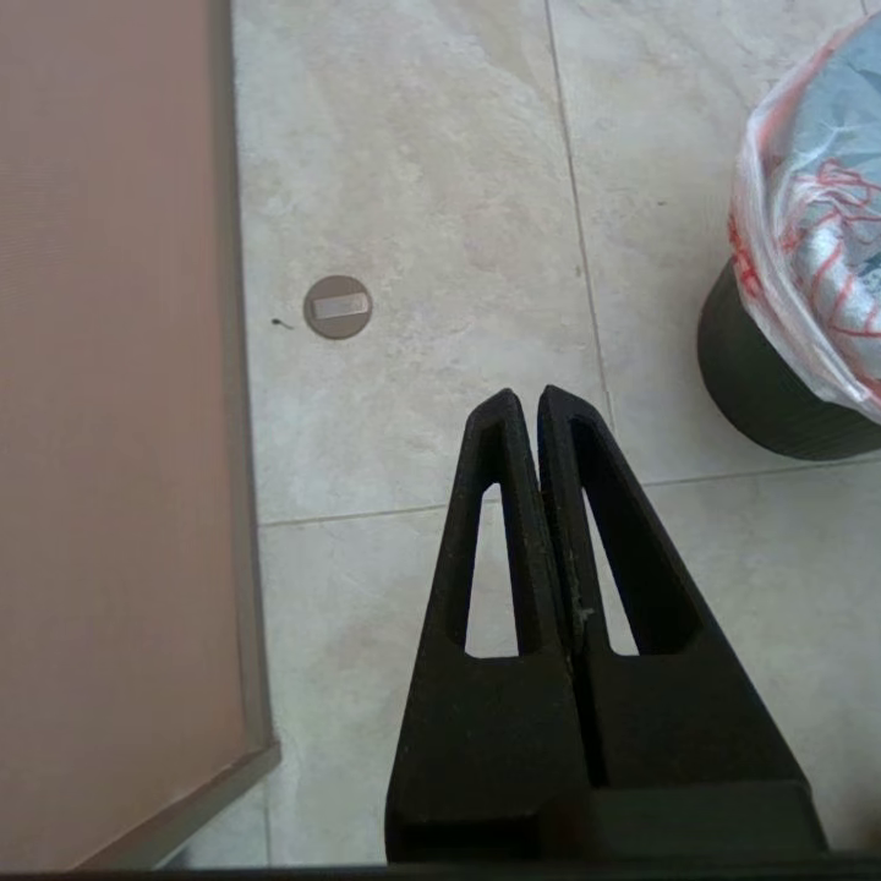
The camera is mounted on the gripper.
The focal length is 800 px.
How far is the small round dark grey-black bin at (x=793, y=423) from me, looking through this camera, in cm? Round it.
59 centimetres

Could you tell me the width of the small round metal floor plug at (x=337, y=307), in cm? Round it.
6 centimetres

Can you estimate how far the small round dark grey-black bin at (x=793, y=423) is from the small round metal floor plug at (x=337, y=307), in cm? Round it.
39 centimetres

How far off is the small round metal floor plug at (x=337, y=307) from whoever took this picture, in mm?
702 millimetres

